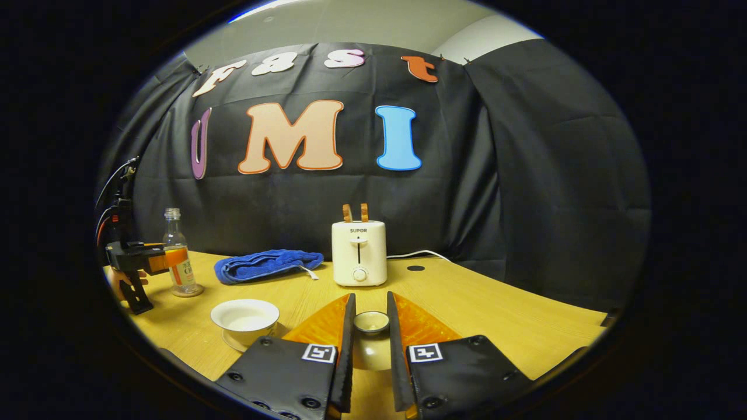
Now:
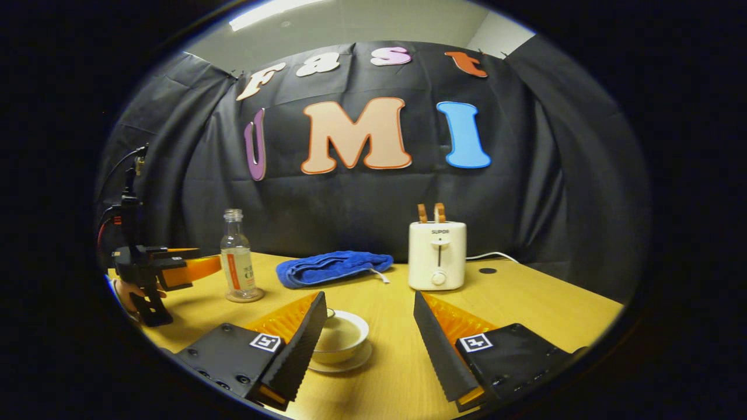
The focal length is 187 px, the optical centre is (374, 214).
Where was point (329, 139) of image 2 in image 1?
[266, 139]
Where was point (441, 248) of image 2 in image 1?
[360, 246]
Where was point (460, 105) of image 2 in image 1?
[399, 110]
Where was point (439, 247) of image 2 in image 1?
[357, 245]
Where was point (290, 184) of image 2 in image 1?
[228, 183]
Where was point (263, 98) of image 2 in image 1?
[215, 96]
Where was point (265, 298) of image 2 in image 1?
[204, 293]
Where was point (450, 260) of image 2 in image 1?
[369, 257]
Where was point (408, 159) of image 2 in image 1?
[339, 161]
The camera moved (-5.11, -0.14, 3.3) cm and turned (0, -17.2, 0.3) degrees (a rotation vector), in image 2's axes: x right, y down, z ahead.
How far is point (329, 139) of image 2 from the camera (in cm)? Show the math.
In image 1: (266, 139)
Lens distortion: too large to triangulate
Depth ≈ 62.8 cm
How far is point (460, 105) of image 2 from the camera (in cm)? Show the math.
In image 1: (399, 110)
Lens distortion: too large to triangulate
Depth ≈ 58.6 cm
